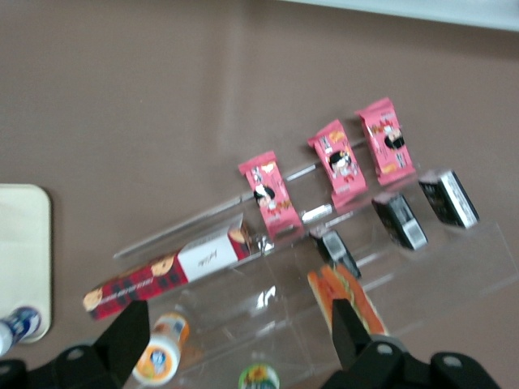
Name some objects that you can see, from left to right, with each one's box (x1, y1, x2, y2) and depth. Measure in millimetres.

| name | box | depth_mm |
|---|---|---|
| blue white bottle | [0, 306, 41, 356] | 510 |
| white tray | [0, 184, 52, 343] | 531 |
| red cookie box | [83, 218, 251, 320] | 427 |
| white orange bottle | [133, 313, 190, 386] | 368 |
| pink snack packet | [238, 151, 302, 239] | 467 |
| pink snack packet | [307, 120, 367, 208] | 468 |
| hot dog | [307, 264, 388, 335] | 354 |
| black small box | [310, 227, 361, 279] | 392 |
| pink snack packet | [356, 97, 415, 185] | 470 |
| black small box | [371, 192, 427, 250] | 391 |
| black small box | [418, 169, 479, 229] | 394 |

